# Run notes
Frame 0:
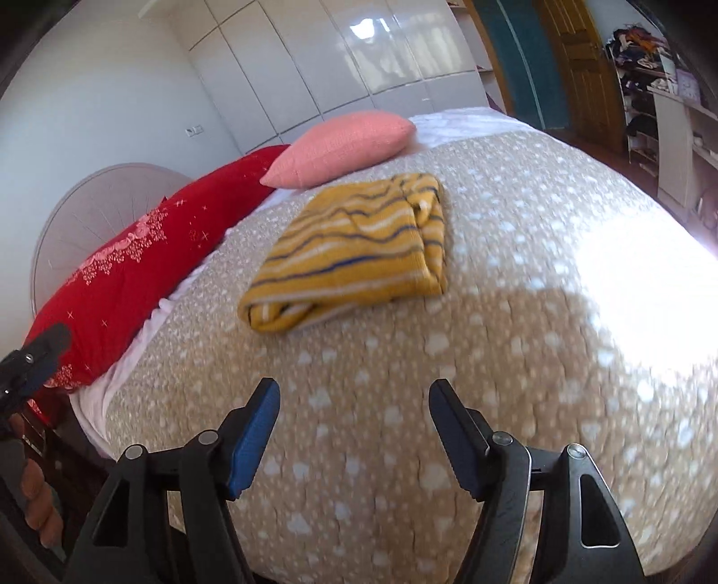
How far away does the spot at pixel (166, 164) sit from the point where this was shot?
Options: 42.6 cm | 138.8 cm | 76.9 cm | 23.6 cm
138.8 cm
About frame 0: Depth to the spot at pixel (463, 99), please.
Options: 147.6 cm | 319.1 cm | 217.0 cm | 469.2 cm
147.6 cm
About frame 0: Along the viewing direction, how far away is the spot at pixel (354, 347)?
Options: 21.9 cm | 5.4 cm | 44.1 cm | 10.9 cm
21.9 cm
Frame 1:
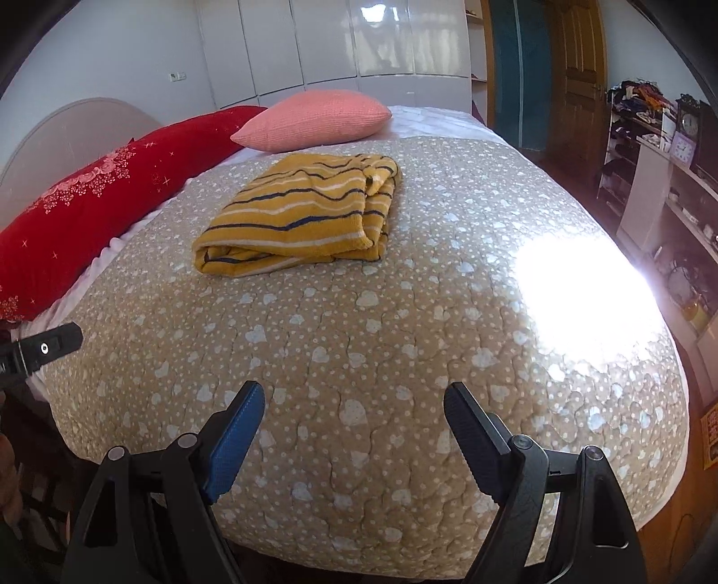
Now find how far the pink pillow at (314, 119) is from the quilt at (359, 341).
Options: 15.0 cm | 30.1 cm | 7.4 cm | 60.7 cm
60.7 cm
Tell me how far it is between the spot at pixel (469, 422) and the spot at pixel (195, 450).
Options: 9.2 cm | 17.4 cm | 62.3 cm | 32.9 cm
9.2 cm
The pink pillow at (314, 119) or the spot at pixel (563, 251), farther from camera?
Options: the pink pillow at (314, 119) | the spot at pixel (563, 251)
the pink pillow at (314, 119)
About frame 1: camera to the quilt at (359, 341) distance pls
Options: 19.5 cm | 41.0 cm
19.5 cm
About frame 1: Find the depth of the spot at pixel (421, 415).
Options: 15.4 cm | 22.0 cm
15.4 cm
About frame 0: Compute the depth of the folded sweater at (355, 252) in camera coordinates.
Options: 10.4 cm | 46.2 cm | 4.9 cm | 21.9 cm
21.9 cm
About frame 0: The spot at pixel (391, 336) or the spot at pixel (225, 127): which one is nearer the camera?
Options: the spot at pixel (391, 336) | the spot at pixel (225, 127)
the spot at pixel (391, 336)
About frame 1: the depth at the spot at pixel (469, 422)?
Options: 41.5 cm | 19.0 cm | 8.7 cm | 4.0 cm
8.7 cm
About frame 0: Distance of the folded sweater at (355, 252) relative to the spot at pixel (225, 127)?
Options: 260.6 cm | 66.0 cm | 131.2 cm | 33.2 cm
260.6 cm
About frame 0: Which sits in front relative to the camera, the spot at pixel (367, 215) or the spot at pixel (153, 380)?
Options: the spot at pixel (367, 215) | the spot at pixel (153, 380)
the spot at pixel (367, 215)
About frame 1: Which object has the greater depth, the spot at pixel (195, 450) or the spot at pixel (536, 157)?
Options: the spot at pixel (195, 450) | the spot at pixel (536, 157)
the spot at pixel (536, 157)
